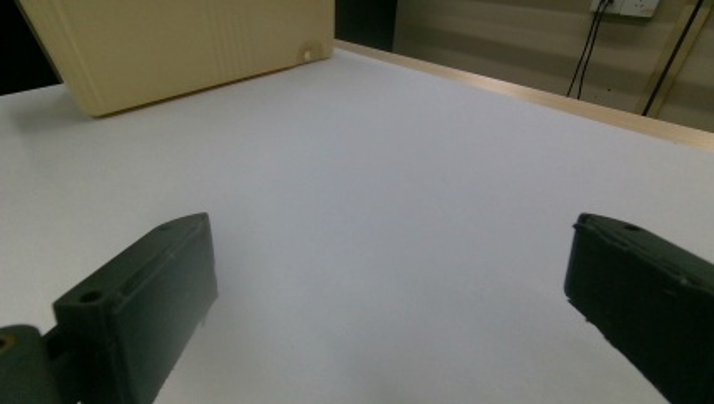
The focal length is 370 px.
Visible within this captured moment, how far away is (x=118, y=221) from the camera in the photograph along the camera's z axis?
248mm

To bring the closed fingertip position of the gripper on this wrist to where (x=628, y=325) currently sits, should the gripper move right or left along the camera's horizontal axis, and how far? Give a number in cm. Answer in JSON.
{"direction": "right", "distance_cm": 4.7}

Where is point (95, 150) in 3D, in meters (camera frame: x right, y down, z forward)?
(-0.236, -0.046, 0.328)

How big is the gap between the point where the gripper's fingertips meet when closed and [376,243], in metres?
0.12

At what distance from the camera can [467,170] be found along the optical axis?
289 mm

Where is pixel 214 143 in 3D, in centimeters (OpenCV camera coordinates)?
(-12.9, -5.3, 33.4)

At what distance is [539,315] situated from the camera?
182mm

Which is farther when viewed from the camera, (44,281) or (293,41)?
(293,41)

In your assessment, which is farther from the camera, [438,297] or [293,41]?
[293,41]

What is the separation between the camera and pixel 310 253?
0.22 metres

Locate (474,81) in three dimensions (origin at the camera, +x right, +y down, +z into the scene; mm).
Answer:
(162, -165, 503)

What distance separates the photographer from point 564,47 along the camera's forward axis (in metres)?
1.24

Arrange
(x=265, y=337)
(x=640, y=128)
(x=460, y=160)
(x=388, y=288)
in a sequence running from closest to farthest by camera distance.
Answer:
(x=265, y=337), (x=388, y=288), (x=460, y=160), (x=640, y=128)

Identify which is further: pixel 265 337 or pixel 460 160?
pixel 460 160

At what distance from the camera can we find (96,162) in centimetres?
31.0

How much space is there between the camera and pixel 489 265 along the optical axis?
0.21 metres

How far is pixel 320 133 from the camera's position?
13.59 inches

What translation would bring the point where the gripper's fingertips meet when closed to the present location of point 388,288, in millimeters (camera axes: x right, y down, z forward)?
(8, 40, 85)

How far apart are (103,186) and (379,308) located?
23.8 centimetres

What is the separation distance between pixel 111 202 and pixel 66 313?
248 mm

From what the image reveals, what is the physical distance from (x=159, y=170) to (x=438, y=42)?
1484mm

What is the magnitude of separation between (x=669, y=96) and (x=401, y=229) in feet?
4.43

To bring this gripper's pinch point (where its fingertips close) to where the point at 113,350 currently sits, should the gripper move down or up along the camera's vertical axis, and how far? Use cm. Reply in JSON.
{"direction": "down", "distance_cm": 1.7}

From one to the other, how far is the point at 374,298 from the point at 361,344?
0.090 feet

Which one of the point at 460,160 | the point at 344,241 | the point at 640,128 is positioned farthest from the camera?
the point at 640,128

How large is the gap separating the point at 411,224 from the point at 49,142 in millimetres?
348

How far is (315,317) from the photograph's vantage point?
184 mm
